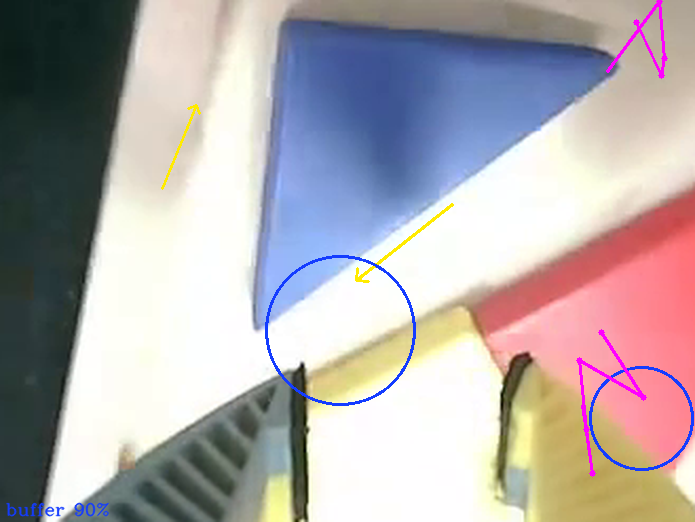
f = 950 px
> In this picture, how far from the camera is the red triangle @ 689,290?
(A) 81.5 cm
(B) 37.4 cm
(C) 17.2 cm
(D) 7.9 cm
(C) 17.2 cm
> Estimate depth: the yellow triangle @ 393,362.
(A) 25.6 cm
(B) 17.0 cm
(B) 17.0 cm
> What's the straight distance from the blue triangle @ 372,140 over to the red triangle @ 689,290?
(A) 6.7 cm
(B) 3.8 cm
(A) 6.7 cm
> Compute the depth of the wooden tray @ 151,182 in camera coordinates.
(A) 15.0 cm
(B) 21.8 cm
(A) 15.0 cm
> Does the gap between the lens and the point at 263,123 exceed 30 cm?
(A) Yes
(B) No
(B) No
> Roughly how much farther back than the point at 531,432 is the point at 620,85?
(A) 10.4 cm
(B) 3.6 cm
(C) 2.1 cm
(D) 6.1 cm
(B) 3.6 cm
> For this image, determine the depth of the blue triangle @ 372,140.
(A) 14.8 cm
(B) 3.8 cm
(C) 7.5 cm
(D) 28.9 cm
(A) 14.8 cm
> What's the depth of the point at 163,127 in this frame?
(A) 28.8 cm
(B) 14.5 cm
(B) 14.5 cm
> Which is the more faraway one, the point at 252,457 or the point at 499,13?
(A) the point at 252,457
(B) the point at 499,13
(B) the point at 499,13
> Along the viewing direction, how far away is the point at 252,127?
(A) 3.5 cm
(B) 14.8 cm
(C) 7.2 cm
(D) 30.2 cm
(B) 14.8 cm
